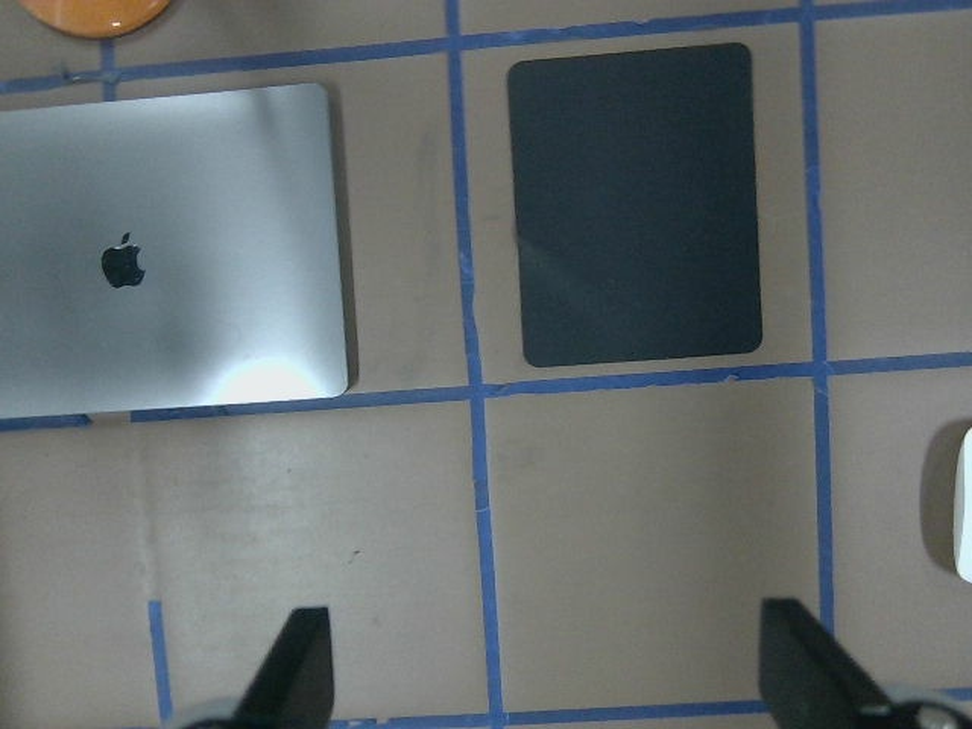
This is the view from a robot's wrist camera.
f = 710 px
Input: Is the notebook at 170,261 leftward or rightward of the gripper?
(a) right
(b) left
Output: b
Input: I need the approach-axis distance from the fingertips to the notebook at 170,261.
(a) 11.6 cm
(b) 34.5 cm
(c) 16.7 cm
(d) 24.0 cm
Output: b
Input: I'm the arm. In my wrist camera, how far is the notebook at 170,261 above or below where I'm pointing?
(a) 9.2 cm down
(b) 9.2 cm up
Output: b
